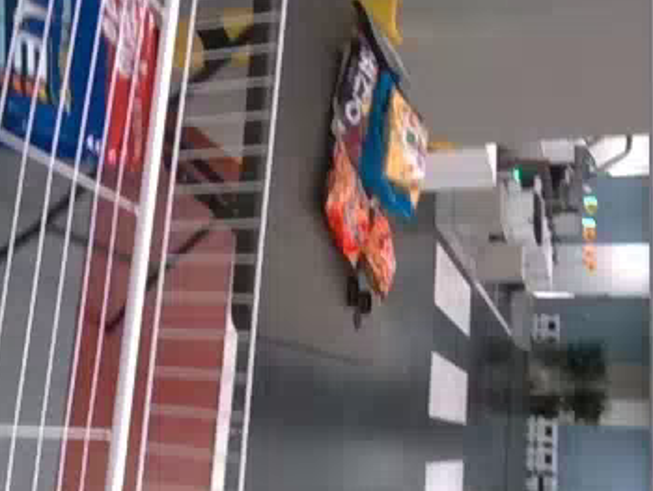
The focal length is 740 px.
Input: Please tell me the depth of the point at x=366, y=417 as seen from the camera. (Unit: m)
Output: 4.42 meters
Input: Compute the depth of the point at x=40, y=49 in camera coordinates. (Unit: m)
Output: 0.49 meters
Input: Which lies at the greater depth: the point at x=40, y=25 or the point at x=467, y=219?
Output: the point at x=467, y=219
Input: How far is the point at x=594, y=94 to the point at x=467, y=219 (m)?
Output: 4.44 meters
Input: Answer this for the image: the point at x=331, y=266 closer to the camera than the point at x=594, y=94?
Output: yes
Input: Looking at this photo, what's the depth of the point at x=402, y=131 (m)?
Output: 1.58 meters
